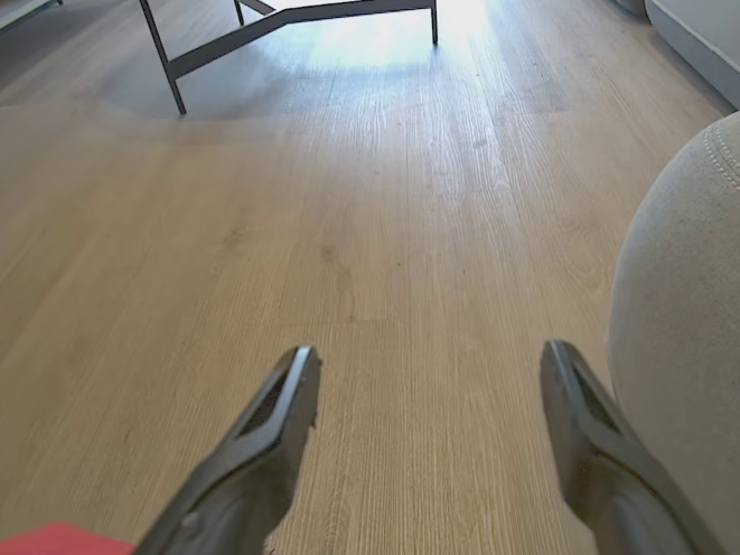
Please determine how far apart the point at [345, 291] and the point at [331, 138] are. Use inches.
19.1
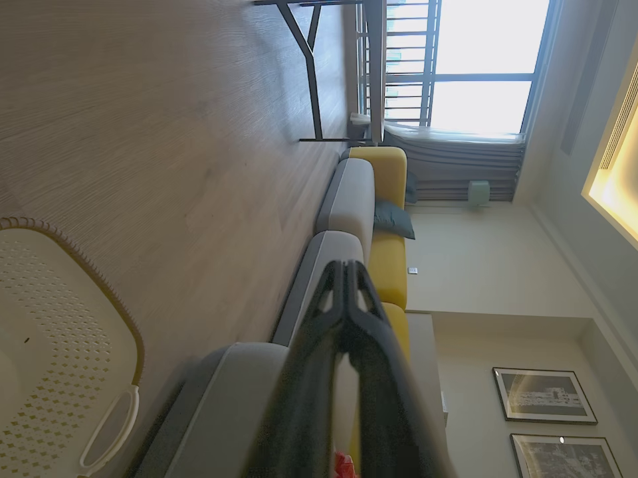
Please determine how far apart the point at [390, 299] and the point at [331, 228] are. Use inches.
27.9
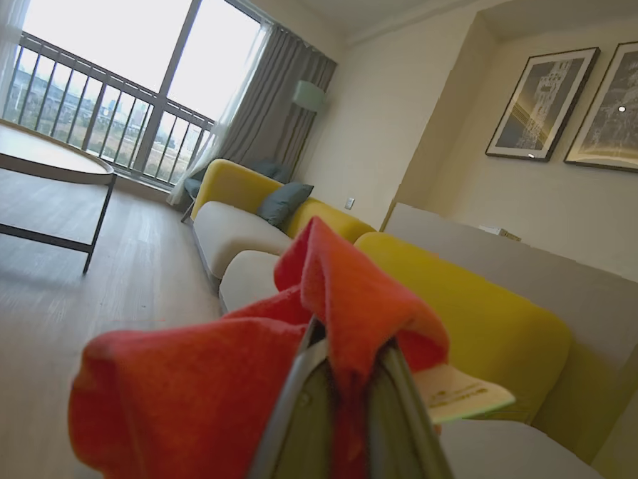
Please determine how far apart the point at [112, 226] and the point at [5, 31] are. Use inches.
72.9
